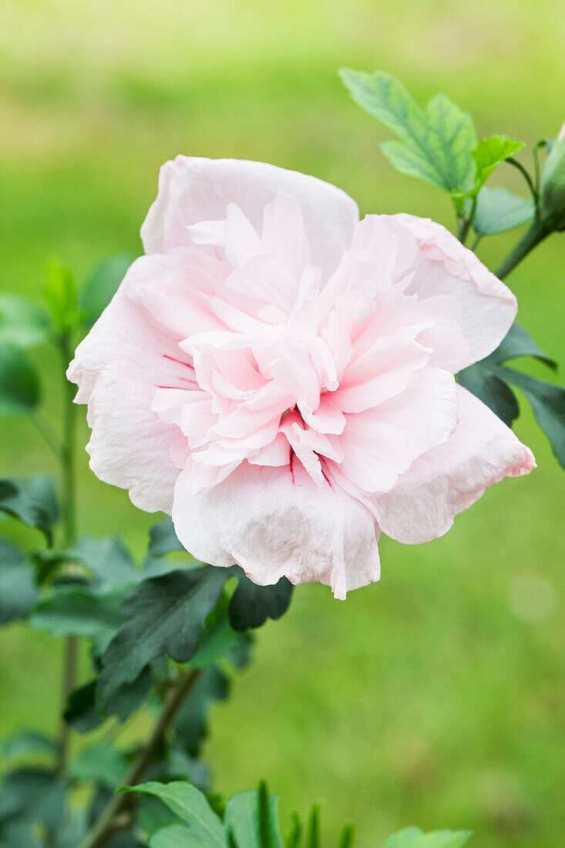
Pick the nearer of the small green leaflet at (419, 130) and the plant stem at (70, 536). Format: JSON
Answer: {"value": "small green leaflet"}
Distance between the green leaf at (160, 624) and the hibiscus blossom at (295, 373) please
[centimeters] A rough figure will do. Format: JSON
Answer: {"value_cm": 7}
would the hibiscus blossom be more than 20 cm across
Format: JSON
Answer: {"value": false}
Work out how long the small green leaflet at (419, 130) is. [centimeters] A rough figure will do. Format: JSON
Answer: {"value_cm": 4}
